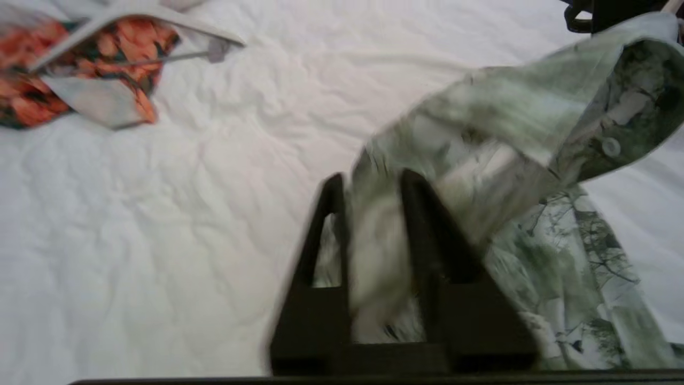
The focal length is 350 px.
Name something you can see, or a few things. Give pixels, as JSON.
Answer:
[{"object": "green-and-white fabric", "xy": [496, 144]}]

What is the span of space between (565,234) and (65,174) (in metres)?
0.75

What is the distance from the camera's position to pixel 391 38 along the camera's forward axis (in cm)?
62.0

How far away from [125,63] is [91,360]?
1.840ft

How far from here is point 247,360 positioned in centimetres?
38.9

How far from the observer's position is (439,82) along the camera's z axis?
54.9cm

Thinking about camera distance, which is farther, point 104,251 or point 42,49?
point 42,49

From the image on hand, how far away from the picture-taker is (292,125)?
56.3 centimetres

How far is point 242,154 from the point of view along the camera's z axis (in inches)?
21.61

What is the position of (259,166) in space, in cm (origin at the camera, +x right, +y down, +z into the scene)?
(-12.7, -4.9, 53.1)

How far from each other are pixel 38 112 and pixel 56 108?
0.03 m

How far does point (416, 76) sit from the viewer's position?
565mm

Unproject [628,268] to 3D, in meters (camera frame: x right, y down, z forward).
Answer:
(0.297, 0.072, 0.359)

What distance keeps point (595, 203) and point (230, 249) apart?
0.46m

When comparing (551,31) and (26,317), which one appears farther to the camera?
(551,31)

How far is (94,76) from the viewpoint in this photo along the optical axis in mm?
662

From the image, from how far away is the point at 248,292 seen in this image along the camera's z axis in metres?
0.43
